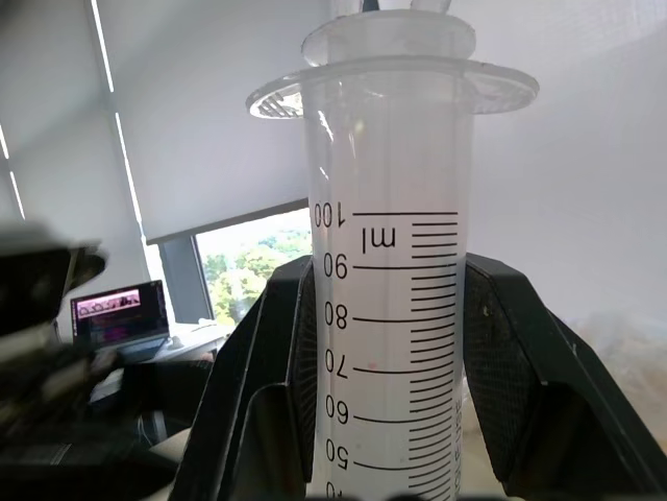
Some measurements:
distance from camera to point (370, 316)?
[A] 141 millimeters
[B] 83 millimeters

[B] 83 millimeters

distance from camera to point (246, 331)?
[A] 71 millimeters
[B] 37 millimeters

[A] 71 millimeters

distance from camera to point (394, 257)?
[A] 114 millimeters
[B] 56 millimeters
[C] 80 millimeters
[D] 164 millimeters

[C] 80 millimeters

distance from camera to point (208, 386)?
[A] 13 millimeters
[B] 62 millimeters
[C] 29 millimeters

[B] 62 millimeters

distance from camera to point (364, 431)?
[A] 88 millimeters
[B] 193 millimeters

[A] 88 millimeters

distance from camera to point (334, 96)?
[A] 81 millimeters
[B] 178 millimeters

[A] 81 millimeters

